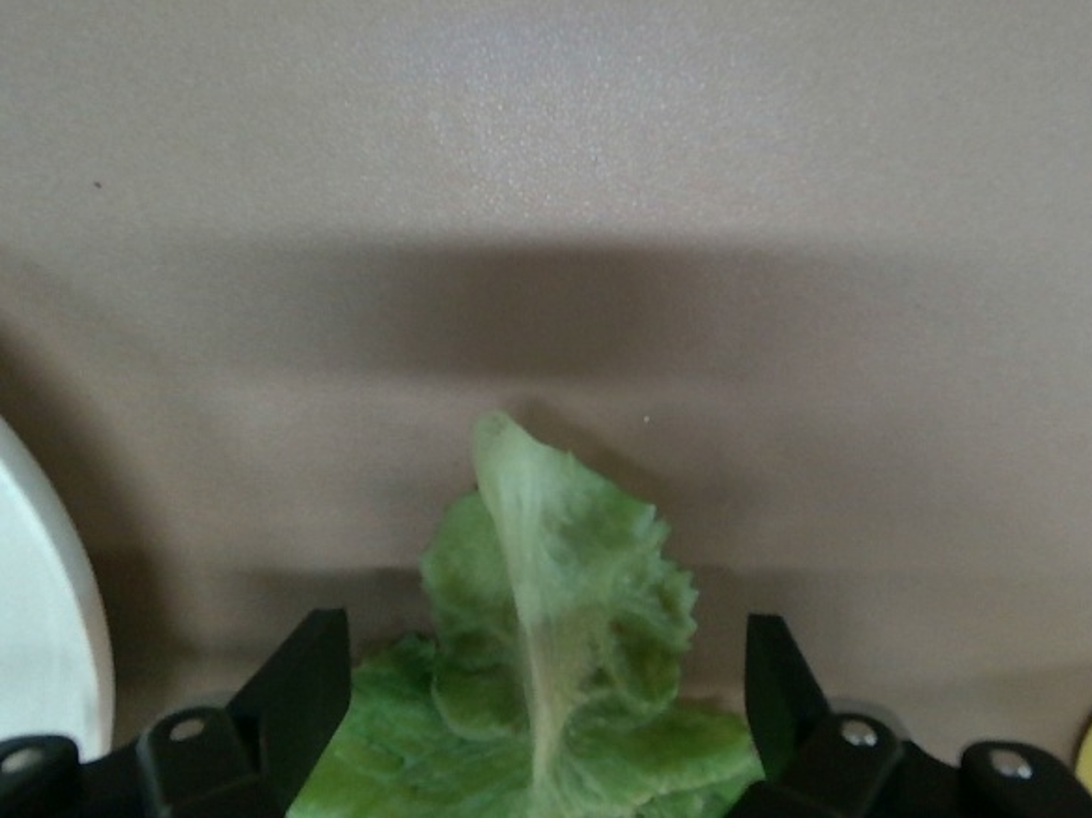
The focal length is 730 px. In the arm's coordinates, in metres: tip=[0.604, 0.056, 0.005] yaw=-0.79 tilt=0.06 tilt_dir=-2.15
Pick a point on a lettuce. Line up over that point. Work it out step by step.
Lettuce: pixel (551, 669)
Spot straight below the gripper: (554, 635)
Offset right in the image ≈ 0.000 m
Offset up in the image ≈ -0.003 m
Image right, in the arm's axes = (cos(yaw), sin(yaw)) = (cos(-0.79), sin(-0.79)) = (0.704, -0.710)
Image up, in the arm's axes = (-sin(yaw), cos(yaw)) = (0.710, 0.704)
Move = offset right × image right + offset up × image up = 0.000 × (0.704, -0.710) + (-0.003) × (0.710, 0.704) = (-0.002, -0.002) m
Goal = tip + move = (0.604, 0.056) + (-0.002, -0.002) = (0.602, 0.054) m
Length of the move = √((-0.002)² + (-0.002)²) = 0.003 m
Already lined up (within 0.02 m)? 0.003 < 0.02, so yes
